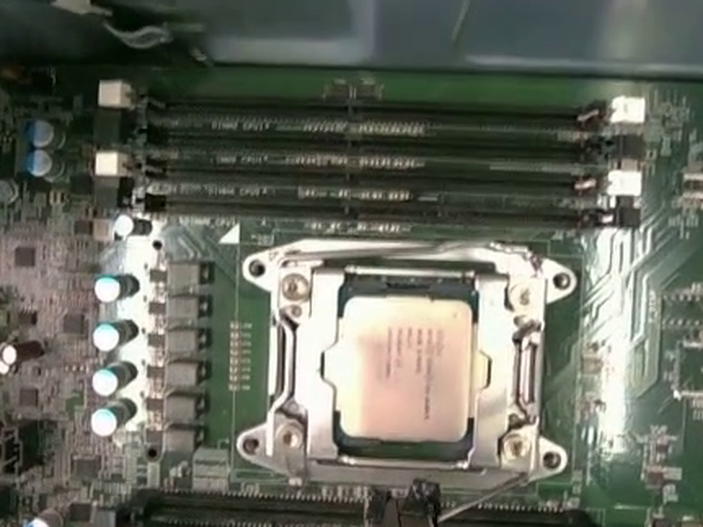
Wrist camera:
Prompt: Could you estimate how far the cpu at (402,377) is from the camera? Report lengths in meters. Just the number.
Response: 0.197

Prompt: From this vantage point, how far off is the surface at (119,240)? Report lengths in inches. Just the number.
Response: 8.2

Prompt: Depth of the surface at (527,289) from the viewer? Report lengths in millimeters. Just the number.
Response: 197

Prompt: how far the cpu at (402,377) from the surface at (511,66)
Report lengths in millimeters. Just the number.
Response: 100

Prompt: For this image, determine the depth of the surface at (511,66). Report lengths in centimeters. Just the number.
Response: 19.5

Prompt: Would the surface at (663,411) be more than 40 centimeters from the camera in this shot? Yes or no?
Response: No.

